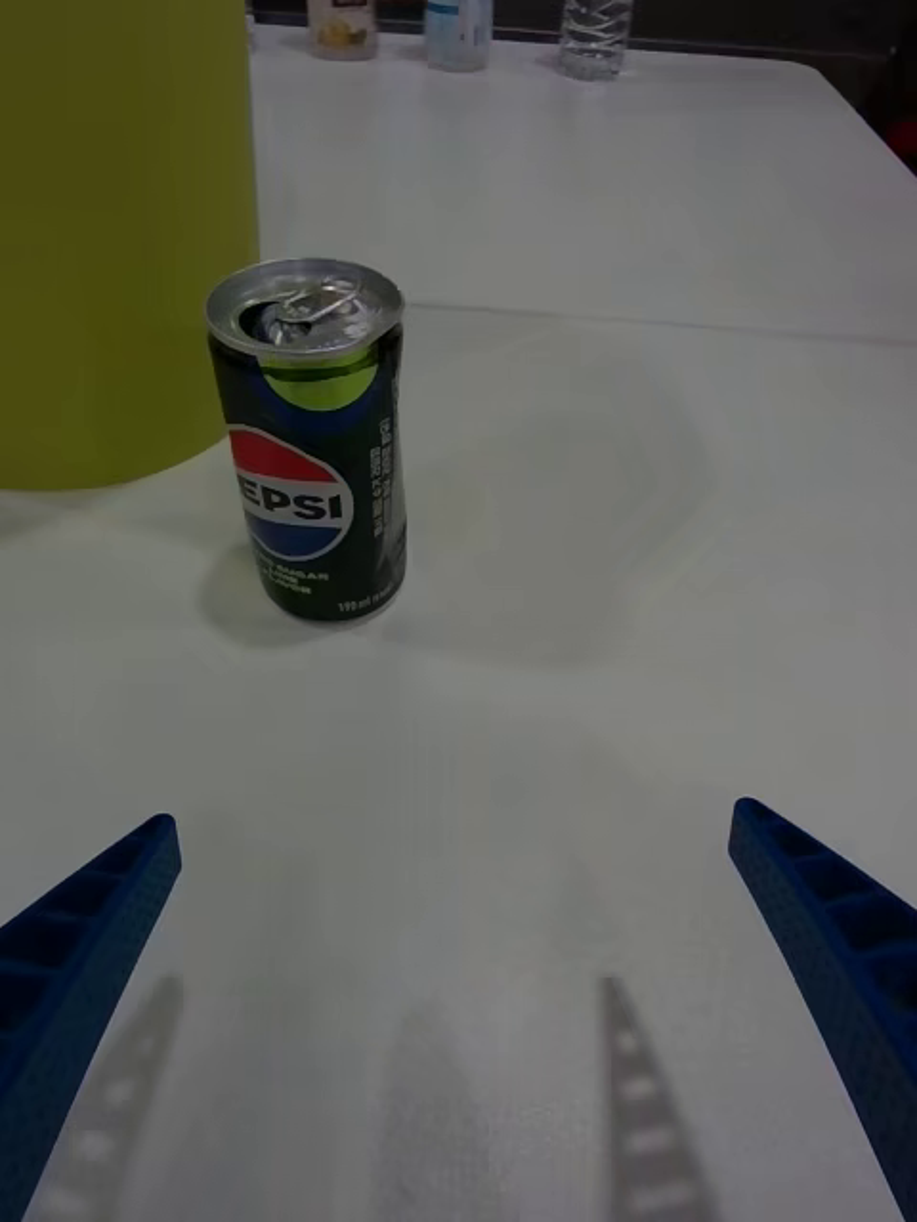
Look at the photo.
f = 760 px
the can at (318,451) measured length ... 0.11 m.
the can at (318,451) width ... 0.05 m.
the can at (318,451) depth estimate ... 0.20 m.
